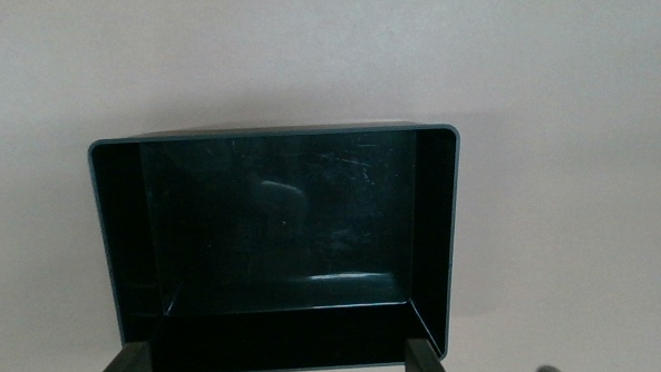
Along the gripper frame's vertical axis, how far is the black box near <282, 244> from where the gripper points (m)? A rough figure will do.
Down: 0.04m.

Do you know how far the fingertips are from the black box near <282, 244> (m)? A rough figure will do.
0.32m.

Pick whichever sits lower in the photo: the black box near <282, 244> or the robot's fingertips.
The robot's fingertips.

